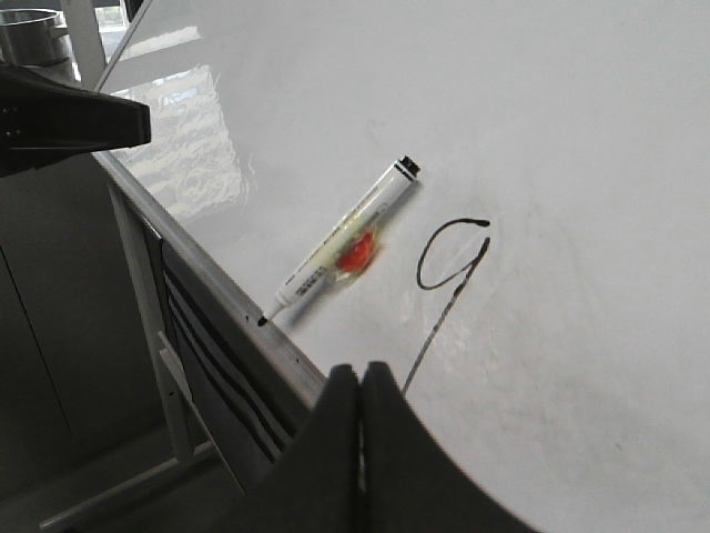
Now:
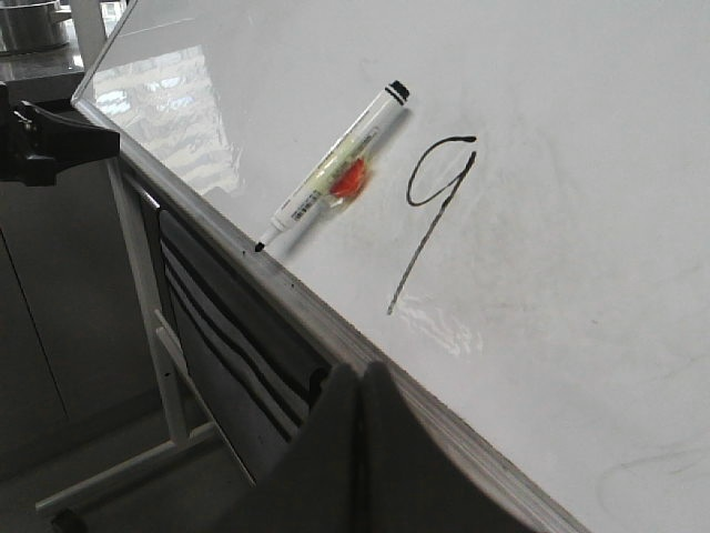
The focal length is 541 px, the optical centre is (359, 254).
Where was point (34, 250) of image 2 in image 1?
[36, 270]
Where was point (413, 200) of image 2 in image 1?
[423, 283]
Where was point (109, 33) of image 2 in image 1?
[109, 58]
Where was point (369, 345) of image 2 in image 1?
hidden
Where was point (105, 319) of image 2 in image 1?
[108, 336]
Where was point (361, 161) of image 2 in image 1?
[368, 236]
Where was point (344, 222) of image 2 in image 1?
[351, 298]
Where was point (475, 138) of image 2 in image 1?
[489, 222]
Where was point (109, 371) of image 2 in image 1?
[111, 387]
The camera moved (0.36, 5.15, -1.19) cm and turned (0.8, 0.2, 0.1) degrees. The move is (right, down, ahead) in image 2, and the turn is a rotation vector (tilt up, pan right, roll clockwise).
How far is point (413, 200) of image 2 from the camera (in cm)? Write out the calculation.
In image 1: (423, 283)
Lens distortion: small
With the camera's turn undone = (423, 283) rotated by (-0.8, -0.2, -0.1) degrees = (421, 290)
Disparity in y = 290 − 200 = 90 px
Pixels from centre = 290 − 254 = 36 px
Depth = (focal length × move down − pixels from centre × move ahead) / disparity = (541 × 5.15 − 36 × (-1.19)) / 90 = (2786.15 − (-42.84)) / 90 = 2828.99 / 90 = 31.4 cm
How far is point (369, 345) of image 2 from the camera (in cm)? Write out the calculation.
In image 1: hidden, so can't triangulate
Depth ≈ 29.7 cm
